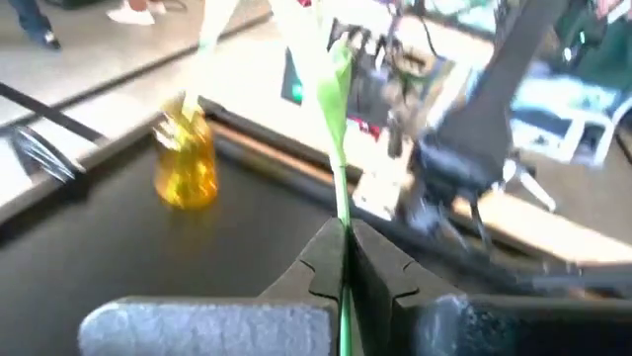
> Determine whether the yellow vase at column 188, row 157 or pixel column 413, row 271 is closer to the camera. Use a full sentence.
Between the yellow vase at column 188, row 157 and pixel column 413, row 271, the one more in the foreground is pixel column 413, row 271.
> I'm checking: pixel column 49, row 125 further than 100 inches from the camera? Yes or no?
no
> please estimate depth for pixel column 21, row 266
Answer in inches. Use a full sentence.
Pixel column 21, row 266 has a depth from the camera of 11.0 inches.
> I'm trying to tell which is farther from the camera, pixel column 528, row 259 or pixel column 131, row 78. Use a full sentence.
Comparing how far pixel column 528, row 259 and pixel column 131, row 78 are from the camera, the farther is pixel column 131, row 78.
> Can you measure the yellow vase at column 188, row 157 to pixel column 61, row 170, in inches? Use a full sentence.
Measured in 3D, the distance from the yellow vase at column 188, row 157 to pixel column 61, row 170 is 5.4 inches.
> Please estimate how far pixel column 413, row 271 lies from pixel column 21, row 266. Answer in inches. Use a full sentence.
Pixel column 413, row 271 and pixel column 21, row 266 sit about 14.1 inches from each other.
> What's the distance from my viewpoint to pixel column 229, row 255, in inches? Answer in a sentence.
The distance from the camera to pixel column 229, row 255 comes out to 13.1 inches.
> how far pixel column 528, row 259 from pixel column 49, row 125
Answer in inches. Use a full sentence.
Pixel column 528, row 259 and pixel column 49, row 125 sit about 83.2 inches from each other.
